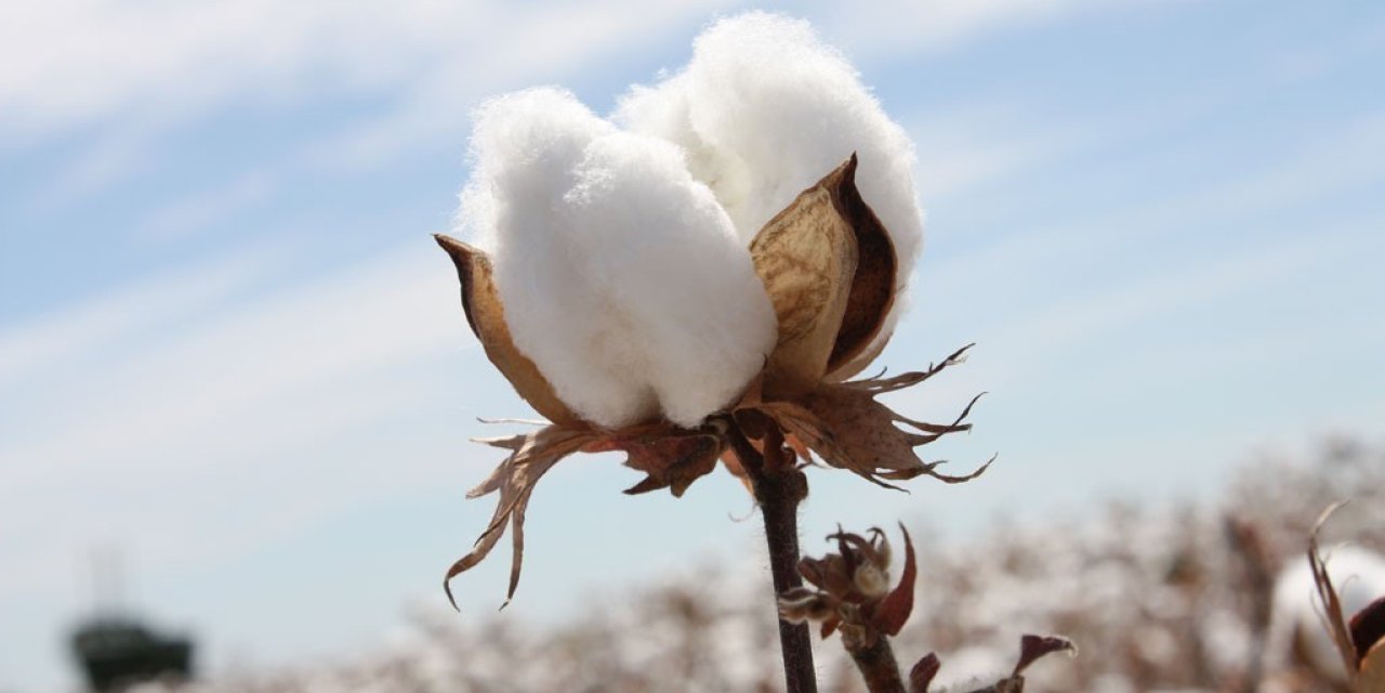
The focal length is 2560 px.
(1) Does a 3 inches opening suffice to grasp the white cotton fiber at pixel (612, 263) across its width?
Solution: yes
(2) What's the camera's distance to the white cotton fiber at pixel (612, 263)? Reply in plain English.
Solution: Relative to the camera, the white cotton fiber at pixel (612, 263) sits at a depth of 16.1 inches.
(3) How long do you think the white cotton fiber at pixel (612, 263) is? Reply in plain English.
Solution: Judging from the image, the white cotton fiber at pixel (612, 263) is about 2.4 inches long.
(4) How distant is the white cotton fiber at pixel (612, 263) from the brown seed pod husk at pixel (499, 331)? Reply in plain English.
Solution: From the brown seed pod husk at pixel (499, 331) to the white cotton fiber at pixel (612, 263) it is 1.4 inches.
